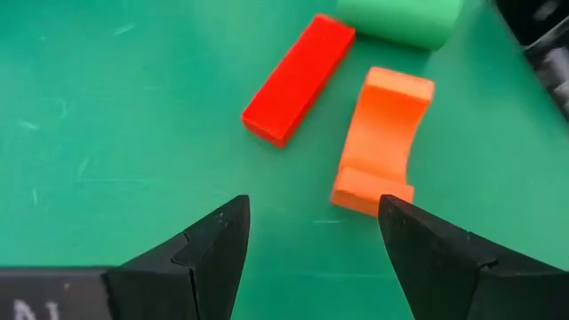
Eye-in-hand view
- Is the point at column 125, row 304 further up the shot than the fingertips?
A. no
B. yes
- A.
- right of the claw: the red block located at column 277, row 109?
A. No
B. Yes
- A.
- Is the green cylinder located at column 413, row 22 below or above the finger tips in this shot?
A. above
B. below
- A.
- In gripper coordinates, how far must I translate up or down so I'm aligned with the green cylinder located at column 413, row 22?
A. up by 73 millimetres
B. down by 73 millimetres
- A.
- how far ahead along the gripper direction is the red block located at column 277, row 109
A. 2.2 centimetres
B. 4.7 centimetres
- B.
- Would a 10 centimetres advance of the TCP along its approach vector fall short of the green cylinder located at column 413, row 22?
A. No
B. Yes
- A.
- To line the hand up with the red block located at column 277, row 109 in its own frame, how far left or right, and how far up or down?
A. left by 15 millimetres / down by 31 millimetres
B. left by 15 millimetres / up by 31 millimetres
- B.
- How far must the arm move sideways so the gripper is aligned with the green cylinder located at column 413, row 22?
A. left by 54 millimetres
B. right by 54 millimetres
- B.
